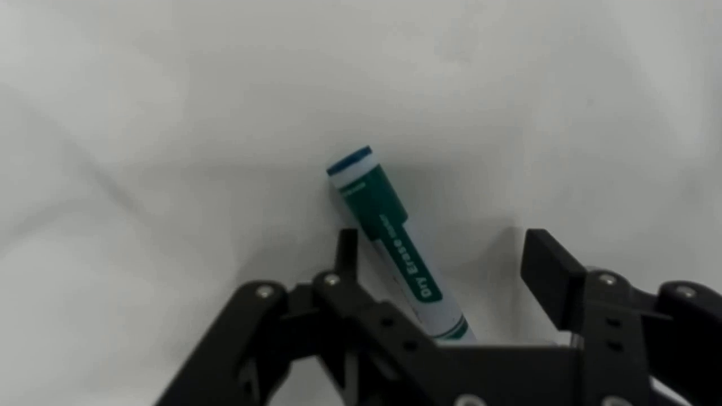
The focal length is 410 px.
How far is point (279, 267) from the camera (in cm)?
17.7
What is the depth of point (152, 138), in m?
0.167
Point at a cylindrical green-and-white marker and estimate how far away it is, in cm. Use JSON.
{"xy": [359, 179], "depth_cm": 15.1}
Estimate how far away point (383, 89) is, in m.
0.168
